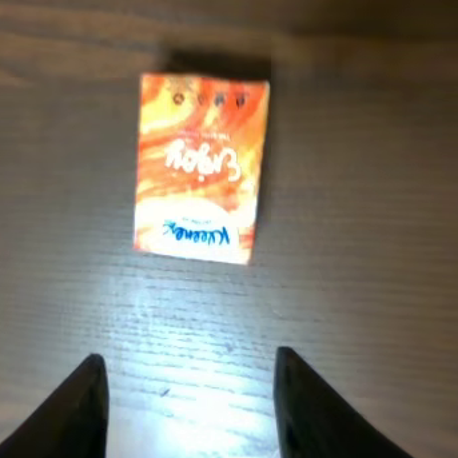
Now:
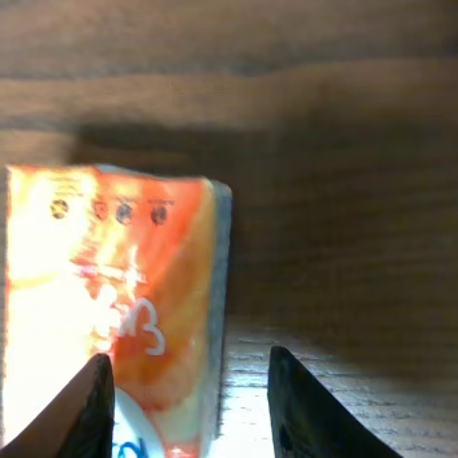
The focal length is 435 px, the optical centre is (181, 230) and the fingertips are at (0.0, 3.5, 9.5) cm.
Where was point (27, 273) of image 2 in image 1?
[155, 136]
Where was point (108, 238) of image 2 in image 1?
[208, 115]
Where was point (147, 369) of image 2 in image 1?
[229, 187]
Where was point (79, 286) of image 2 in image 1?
[187, 143]
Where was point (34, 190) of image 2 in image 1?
[162, 87]
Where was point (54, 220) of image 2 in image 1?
[174, 105]
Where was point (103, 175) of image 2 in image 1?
[206, 79]
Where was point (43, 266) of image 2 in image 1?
[165, 132]
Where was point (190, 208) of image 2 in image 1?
[258, 98]
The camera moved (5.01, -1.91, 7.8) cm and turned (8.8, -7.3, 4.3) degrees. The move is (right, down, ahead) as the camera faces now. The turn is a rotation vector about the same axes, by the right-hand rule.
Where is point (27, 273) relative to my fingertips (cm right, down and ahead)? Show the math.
Match in image 1: (155, 136)
Lens distortion: small
Without the rotation = (155, 136) rotated by (-8.8, 7.3, -4.3) degrees = (206, 204)
Parallax in x = 206 − 27 = 179 px
Pixels from centre = 206 − 181 = 25 px
Depth = (focal length × move right − pixels from centre × move ahead) / parallax = (435 × 5.01 − 25 × 7.8) / 179 = (2179.35 − 195) / 179 = 1984.35 / 179 = 11.1 cm
Right of the camera = (x − centre x) × depth / focal length = (27 − 181) × 11.1 / 435 = -3.9 cm
Down from the camera = (y − centre y) × depth / focal length = (273 − 230) × 11.1 / 435 = 1.1 cm
Offset = (right, down, depth) − fingertips = (-3.9, 1.1, 11.1) − (0.0, 3.5, 9.5) = (-3.9, -2.4, 1.6) cm
Would the fingertips close on that exact spot? no
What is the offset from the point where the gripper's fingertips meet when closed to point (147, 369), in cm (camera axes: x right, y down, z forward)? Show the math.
Match in image 1: (229, 187)
Lens distortion: small
Without the rotation = (229, 187) rotated by (-8.8, 7.3, -4.3) degrees = (285, 248)
Parallax in x = 285 − 147 = 138 px
Pixels from centre = 285 − 181 = 104 px
Depth = (focal length × move right − pixels from centre × move ahead) / parallax = (435 × 5.01 − 104 × 7.8) / 138 = (2179.35 − 811.2) / 138 = 1368.15 / 138 = 9.9 cm
Right of the camera = (x − centre x) × depth / focal length = (147 − 181) × 9.9 / 435 = -0.8 cm
Down from the camera = (y − centre y) × depth / focal length = (369 − 230) × 9.9 / 435 = 3.2 cm
Offset = (right, down, depth) − fingertips = (-0.8, 3.2, 9.9) − (0.0, 3.5, 9.5) = (-0.8, -0.3, 0.4) cm
Would the fingertips close on that exact spot? maybe
